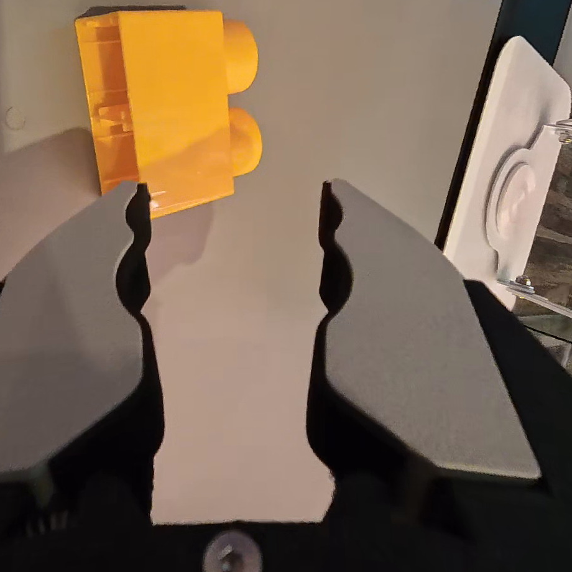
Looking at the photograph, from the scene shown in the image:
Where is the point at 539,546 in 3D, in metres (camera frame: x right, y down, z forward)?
(0.027, 0.028, 0.063)

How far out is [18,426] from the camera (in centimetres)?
6.8

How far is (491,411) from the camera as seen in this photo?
2.99 inches

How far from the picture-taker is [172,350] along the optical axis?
0.225 m

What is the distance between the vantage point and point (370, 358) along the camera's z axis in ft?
0.268

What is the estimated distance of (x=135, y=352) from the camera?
0.259ft

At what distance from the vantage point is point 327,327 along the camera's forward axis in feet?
0.282

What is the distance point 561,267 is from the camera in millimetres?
3175

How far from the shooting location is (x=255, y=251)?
9.52 inches

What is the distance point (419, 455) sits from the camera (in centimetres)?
7.0
